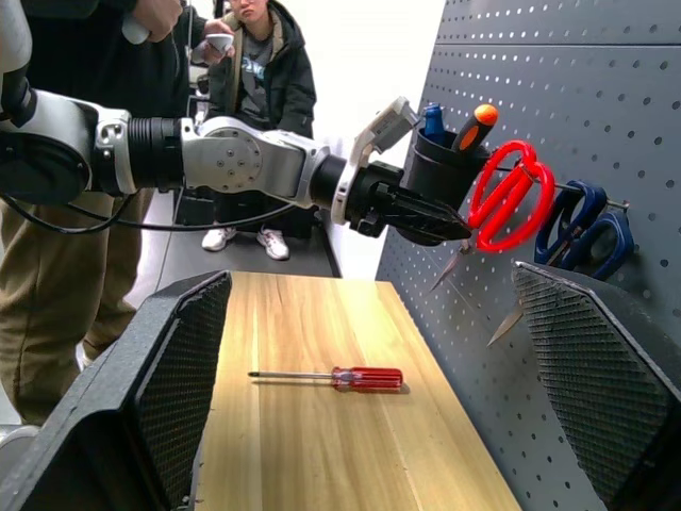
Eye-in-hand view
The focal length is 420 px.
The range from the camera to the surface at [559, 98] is 39 cm.
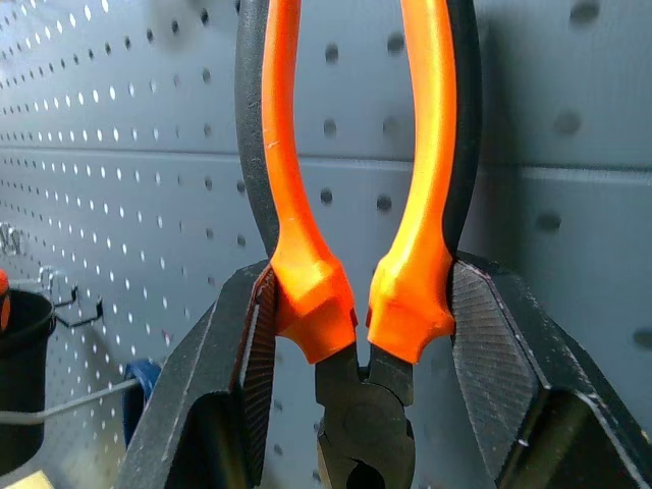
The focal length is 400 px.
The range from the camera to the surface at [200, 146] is 21 cm.
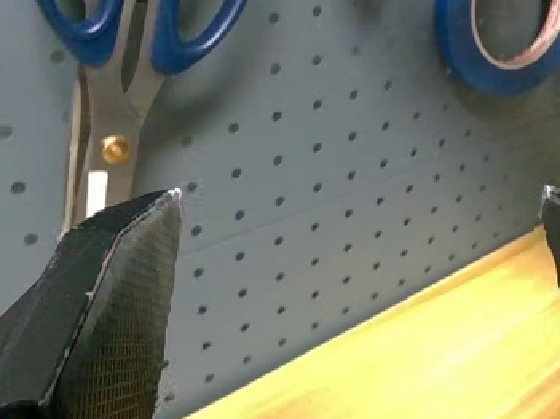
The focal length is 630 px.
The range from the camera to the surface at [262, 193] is 33 cm.
